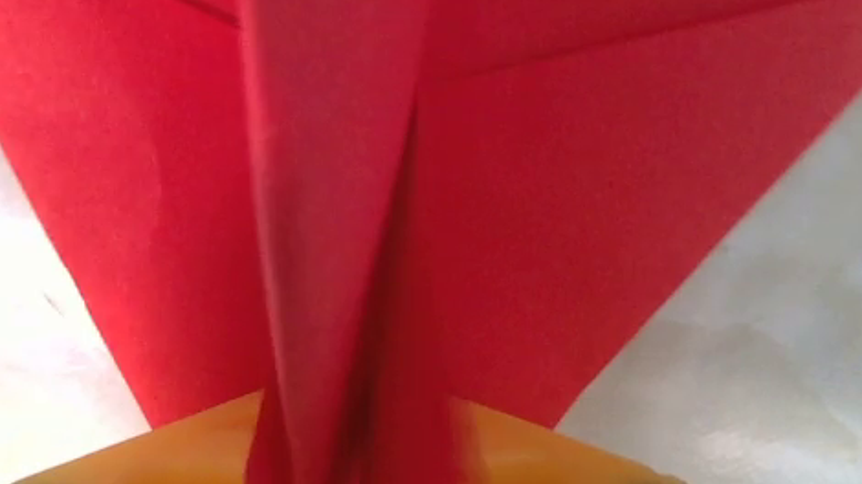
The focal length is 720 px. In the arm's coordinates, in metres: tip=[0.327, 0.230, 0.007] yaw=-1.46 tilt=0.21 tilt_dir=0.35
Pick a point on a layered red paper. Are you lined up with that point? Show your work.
Layered red paper: at (441, 107)
Spot straight below the gripper: (351, 402)
Gap right in the picture: about 0.012 m
Gap up in the picture: about 0.038 m
Picture right, in the arm's axes = (cos(yaw), sin(yaw)) = (cos(-1.46), sin(-1.46)) = (0.111, -0.994)
Picture up, in the arm's axes = (-sin(yaw), cos(yaw)) = (0.994, 0.111)
Move = gap right * picture right + gap up * picture up = 0.012 * (0.111, -0.994) + 0.038 * (0.994, 0.111) = (0.039, -0.008) m
Goal = tip + move = (0.327, 0.230) + (0.039, -0.008) = (0.366, 0.222) m
Length of the move = sqrt(0.039^2 + (-0.008)^2) = 0.040 m
Lined up (within 0.02 m)? 0.040 >= 0.02, so no
